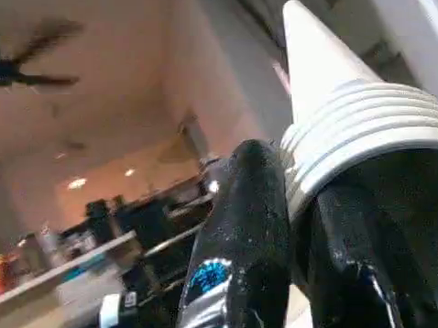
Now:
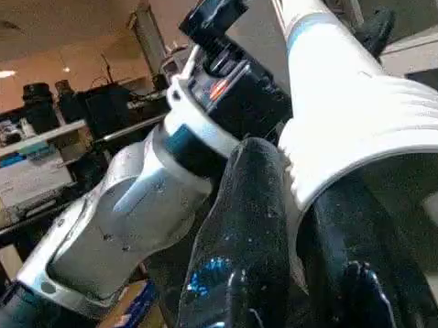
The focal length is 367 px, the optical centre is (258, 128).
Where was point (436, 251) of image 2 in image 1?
on the gripper
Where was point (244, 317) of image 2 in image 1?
on the gripper
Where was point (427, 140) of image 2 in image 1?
on the gripper
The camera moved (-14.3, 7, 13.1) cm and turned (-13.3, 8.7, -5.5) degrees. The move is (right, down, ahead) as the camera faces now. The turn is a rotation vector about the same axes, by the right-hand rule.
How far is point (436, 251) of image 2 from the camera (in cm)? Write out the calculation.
Same point in image 1: it moves with the camera, so can't triangulate
Depth: about 8.9 cm
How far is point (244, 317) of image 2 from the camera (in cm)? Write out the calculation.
Same point in image 1: it moves with the camera, so can't triangulate
Depth: about 4.3 cm
